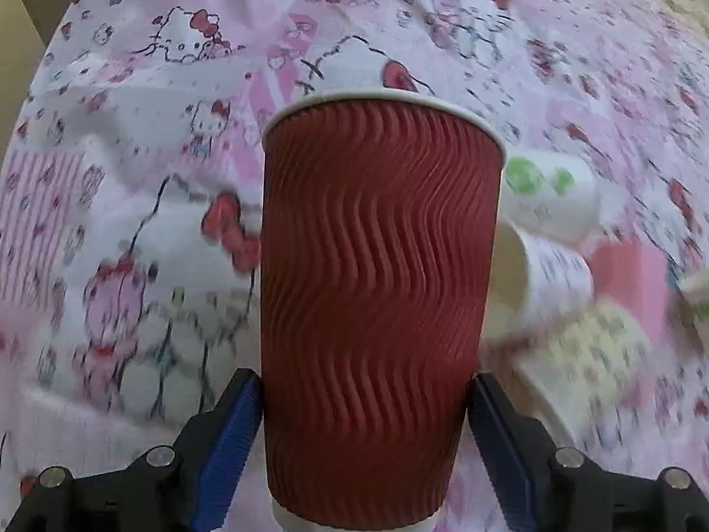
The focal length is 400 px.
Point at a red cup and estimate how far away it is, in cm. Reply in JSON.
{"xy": [380, 184], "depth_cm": 9.4}
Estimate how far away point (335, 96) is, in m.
0.093
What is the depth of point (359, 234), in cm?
9.4
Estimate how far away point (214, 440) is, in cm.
7.8
